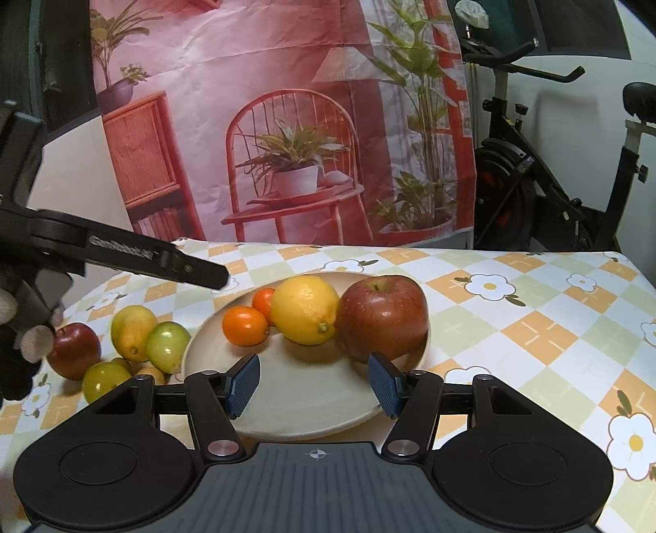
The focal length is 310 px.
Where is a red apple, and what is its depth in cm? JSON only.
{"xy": [76, 350], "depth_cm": 23.8}
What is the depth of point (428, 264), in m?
0.35
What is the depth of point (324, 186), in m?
0.92
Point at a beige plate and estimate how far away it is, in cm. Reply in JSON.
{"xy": [310, 393], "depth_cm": 20.6}
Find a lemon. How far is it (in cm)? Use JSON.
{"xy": [304, 304], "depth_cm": 22.4}
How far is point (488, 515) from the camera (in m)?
0.03
